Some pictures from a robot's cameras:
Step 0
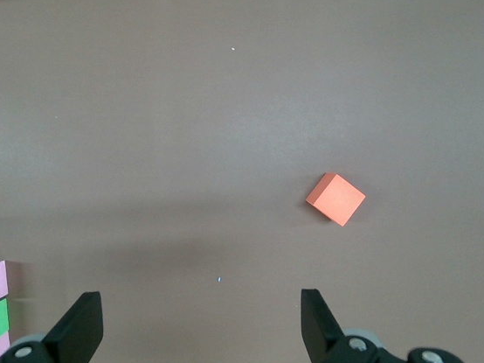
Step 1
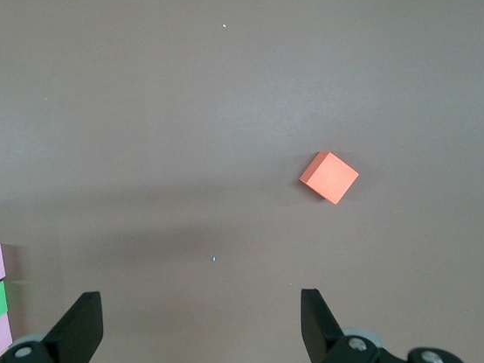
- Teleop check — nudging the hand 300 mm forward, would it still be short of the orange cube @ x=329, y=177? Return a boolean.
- true
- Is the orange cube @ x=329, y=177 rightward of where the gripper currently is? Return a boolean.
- true
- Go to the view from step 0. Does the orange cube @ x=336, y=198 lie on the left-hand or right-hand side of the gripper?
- right
